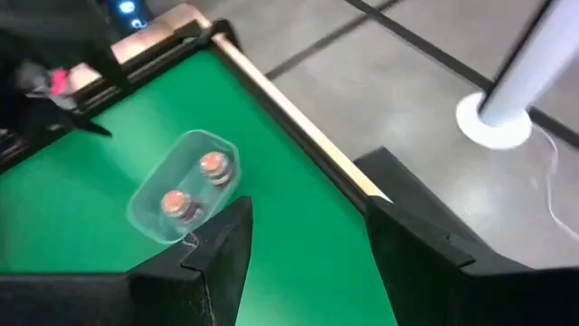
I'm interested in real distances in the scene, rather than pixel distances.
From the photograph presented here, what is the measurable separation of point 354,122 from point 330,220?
3.761ft

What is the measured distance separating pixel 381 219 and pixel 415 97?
1567 millimetres

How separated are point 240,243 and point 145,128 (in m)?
0.526

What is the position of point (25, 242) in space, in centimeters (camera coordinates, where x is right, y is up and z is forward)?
(-41.7, -13.0, 46.5)

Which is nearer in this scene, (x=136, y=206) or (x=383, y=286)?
(x=383, y=286)

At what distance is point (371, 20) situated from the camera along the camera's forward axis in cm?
181.2

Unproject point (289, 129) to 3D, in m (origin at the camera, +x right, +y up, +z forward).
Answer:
(0.003, 0.049, 0.471)

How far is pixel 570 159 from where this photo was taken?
1220mm

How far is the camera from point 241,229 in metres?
0.082

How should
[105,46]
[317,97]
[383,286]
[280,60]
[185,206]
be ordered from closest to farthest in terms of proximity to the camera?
1. [105,46]
2. [383,286]
3. [185,206]
4. [317,97]
5. [280,60]

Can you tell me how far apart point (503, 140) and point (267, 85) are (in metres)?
1.253

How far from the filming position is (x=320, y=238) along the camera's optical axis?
1.276 feet

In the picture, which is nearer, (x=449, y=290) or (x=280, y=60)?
(x=449, y=290)

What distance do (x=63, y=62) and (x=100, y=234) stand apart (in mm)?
355

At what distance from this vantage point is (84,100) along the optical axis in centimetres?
58.5

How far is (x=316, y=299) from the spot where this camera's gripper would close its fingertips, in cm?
28.9

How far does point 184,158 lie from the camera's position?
0.447 m

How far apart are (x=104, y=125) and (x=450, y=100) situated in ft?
4.850

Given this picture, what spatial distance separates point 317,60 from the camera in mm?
1720

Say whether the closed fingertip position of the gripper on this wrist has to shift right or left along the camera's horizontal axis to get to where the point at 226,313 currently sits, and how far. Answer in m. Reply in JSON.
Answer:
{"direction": "left", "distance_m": 0.026}

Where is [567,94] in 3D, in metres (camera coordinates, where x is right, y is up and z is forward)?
(1.308, 0.306, 1.361)

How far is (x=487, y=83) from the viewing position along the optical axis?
1.456 meters

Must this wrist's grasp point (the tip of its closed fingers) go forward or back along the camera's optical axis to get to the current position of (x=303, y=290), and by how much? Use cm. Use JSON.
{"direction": "forward", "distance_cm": 25.4}

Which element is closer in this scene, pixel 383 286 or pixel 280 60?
pixel 383 286

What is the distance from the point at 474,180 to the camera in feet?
4.088

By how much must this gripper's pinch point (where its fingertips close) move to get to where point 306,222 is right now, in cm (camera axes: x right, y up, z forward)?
(1.5, -6.6, 29.4)

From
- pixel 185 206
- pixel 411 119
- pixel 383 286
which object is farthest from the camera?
pixel 411 119
